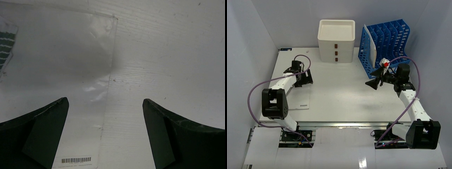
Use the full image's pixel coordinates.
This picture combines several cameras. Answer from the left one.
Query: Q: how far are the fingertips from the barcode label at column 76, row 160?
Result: 170 millimetres
